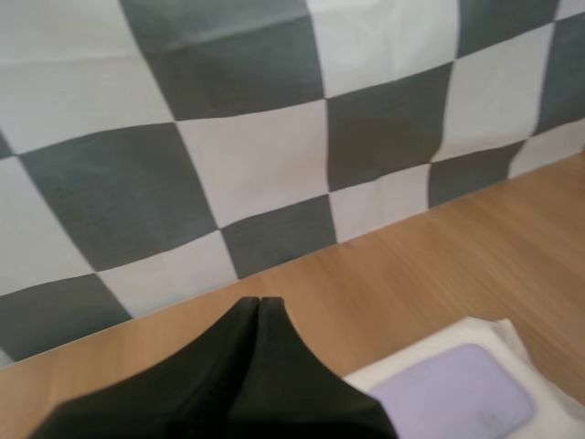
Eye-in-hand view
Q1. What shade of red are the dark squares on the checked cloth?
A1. The dark squares aren't red; they are dark grey.

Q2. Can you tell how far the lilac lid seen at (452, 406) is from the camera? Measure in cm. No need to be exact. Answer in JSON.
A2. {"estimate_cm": 27}

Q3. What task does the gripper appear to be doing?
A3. Possibly reaching for a white and lilac item

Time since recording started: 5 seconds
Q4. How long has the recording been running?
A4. The recording has been running for 5 seconds.

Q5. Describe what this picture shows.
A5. A dark gripper points over a wooden surface towards a white item with a lilac panel, with a grey and white checked cloth behind.

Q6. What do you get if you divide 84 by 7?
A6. Dividing 84 by 7 gives 12.

